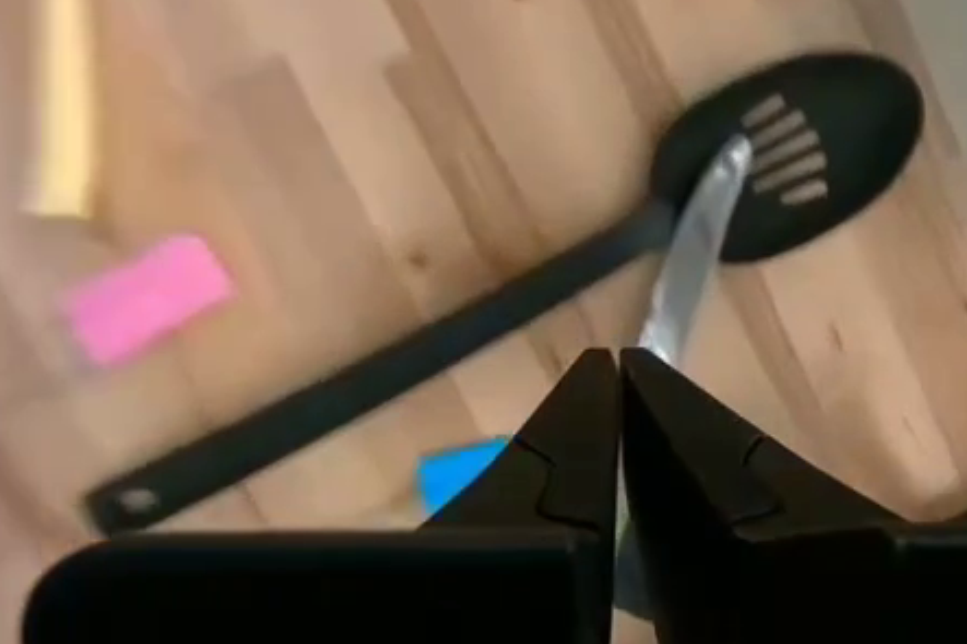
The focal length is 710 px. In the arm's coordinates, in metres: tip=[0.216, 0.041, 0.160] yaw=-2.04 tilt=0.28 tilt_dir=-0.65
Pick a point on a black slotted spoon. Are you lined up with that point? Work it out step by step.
Black slotted spoon: pixel (782, 134)
Going straight down, the gripper lands at: (566, 276)
Gap right in the image ≈ 0.079 m
Gap up in the image ≈ 0.054 m
Image right, in the arm's axes = (cos(yaw), sin(yaw)) = (cos(-2.04), sin(-2.04)) = (-0.452, -0.892)
Image up, in the arm's axes = (-sin(yaw), cos(yaw)) = (0.892, -0.452)
Move = gap right * image right + gap up * image up = 0.079 * (-0.452, -0.892) + 0.054 * (0.892, -0.452) = (0.012, -0.095) m
New position = tip + move = (0.216, 0.041) + (0.012, -0.095) = (0.228, -0.054) m
Length of the move = sqrt(0.012^2 + (-0.095)^2) = 0.096 m
Lined up (within 0.02 m)? 0.096 >= 0.02, so no
